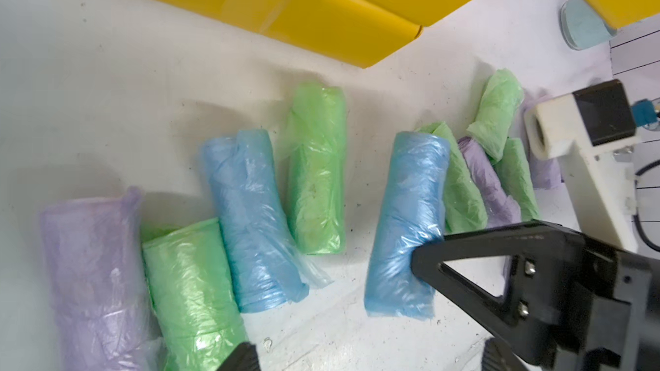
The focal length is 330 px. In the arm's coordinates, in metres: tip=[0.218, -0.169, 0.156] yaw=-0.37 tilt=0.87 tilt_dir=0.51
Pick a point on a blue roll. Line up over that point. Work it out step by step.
Blue roll: pixel (250, 222)
Going straight down, the gripper lands at: (238, 290)
Error right in the image ≈ 0.005 m
Error up in the image ≈ 0.035 m
Image right, in the arm's axes = (cos(yaw), sin(yaw)) = (cos(-0.37), sin(-0.37)) = (0.932, -0.362)
Image up, in the arm's axes = (-sin(yaw), cos(yaw)) = (0.362, 0.932)
Move = error right × image right + error up × image up = 0.005 × (0.932, -0.362) + 0.035 × (0.362, 0.932) = (0.017, 0.031) m
Goal = tip + move = (0.218, -0.169) + (0.017, 0.031) = (0.235, -0.138) m
Distance to move = √(0.017² + 0.031²) = 0.035 m
Already lined up (within 0.02 m)? 0.035 ≥ 0.02, so no
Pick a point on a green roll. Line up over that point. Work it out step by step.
Green roll: pixel (191, 293)
Going straight down, the gripper lands at: (238, 290)
Error right in the image ≈ -0.024 m
Error up in the image ≈ 0.002 m
Image right, in the arm's axes = (cos(yaw), sin(yaw)) = (cos(-0.37), sin(-0.37)) = (0.932, -0.362)
Image up, in the arm's axes = (-sin(yaw), cos(yaw)) = (0.362, 0.932)
Move = error right × image right + error up × image up = -0.024 × (0.932, -0.362) + 0.002 × (0.362, 0.932) = (-0.022, 0.011) m
Goal = tip + move = (0.218, -0.169) + (-0.022, 0.011) = (0.196, -0.158) m
Distance to move = √((-0.022)² + 0.011²) = 0.025 m
Already lined up (within 0.02 m)? 0.025 ≥ 0.02, so no
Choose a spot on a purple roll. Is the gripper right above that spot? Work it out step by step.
Purple roll: pixel (95, 308)
Going straight down, the gripper lands at: (238, 290)
Error right in the image ≈ -0.062 m
Error up in the image ≈ 0.000 m
Image right, in the arm's axes = (cos(yaw), sin(yaw)) = (cos(-0.37), sin(-0.37)) = (0.932, -0.362)
Image up, in the arm's axes = (-sin(yaw), cos(yaw)) = (0.362, 0.932)
Move = error right × image right + error up × image up = -0.062 × (0.932, -0.362) + 0.000 × (0.362, 0.932) = (-0.058, 0.022) m
Goal = tip + move = (0.218, -0.169) + (-0.058, 0.022) = (0.160, -0.147) m
Distance to move = √((-0.058)² + 0.022²) = 0.062 m
Lined up (within 0.02 m)? 0.062 ≥ 0.02, so no
